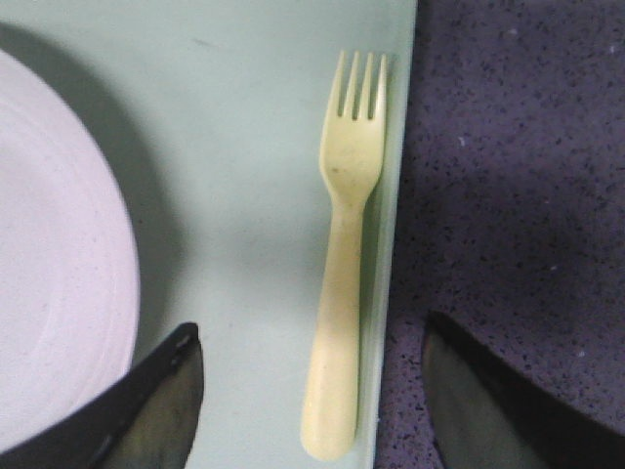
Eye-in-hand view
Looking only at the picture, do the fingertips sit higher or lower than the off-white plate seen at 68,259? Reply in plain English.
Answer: The fingertips are lower in the picture.
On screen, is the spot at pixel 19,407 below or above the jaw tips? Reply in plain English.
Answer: The spot at pixel 19,407 appears below the jaw tips in the 2D image.
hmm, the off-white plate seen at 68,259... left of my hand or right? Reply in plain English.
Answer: In the photo, the off-white plate seen at 68,259 is found to the left of the gripper.
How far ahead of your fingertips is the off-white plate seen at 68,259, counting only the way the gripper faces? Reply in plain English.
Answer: Only counting the approach direction, the off-white plate seen at 68,259 is forward of the fingertip plane by 3.2 inches.
